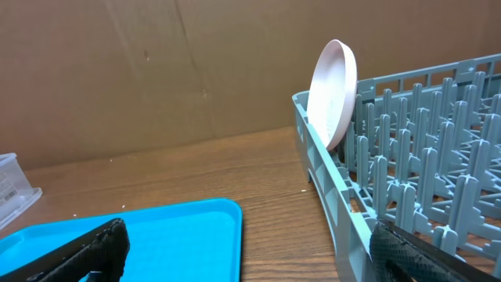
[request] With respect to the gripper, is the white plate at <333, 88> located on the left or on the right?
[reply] right
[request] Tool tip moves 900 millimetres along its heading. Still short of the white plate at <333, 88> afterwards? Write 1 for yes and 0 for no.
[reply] 0
